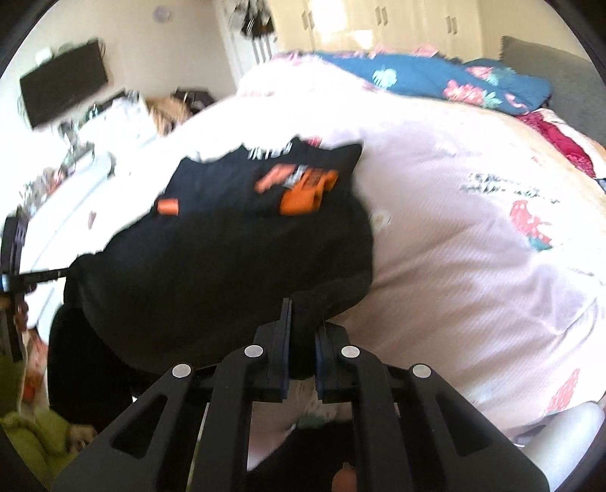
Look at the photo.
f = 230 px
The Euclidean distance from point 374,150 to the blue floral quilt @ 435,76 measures 76.6cm.
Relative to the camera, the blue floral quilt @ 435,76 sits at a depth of 67.5cm.
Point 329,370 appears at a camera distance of 7.0cm.
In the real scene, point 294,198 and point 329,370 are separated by 25.4cm, point to point.
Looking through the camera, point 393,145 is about 41.8cm away.
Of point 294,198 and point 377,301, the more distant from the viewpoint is point 294,198.
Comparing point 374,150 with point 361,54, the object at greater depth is point 361,54.
